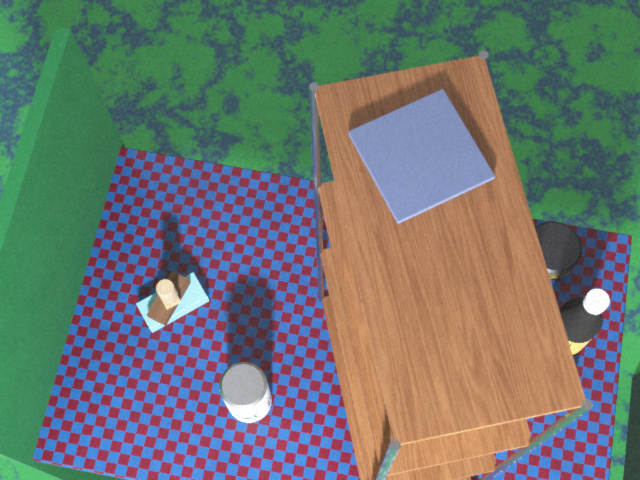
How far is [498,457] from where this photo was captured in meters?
1.45

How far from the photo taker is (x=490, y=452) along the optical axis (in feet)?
3.29

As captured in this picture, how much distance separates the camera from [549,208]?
100.97 inches

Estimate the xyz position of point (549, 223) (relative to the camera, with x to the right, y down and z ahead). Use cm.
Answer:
(35.5, -2.5, 153.6)

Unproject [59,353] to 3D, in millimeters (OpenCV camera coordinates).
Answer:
(-393, 171, 1499)

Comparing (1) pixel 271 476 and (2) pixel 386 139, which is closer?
(2) pixel 386 139

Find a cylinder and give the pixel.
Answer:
[166, 291]

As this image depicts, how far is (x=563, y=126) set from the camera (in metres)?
2.64

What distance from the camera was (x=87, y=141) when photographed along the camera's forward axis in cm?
145.4

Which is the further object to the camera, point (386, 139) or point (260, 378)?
point (260, 378)

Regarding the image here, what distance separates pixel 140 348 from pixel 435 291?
2.596 ft

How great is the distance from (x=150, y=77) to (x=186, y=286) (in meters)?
1.33

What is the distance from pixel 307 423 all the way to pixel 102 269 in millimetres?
402

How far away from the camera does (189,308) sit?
1.52 metres

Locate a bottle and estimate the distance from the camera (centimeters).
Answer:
(583, 318), 133.1 centimeters

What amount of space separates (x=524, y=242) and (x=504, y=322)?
73 millimetres

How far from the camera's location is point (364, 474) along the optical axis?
143.9 centimetres

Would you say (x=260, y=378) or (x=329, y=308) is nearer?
(x=260, y=378)

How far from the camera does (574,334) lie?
1.37 meters
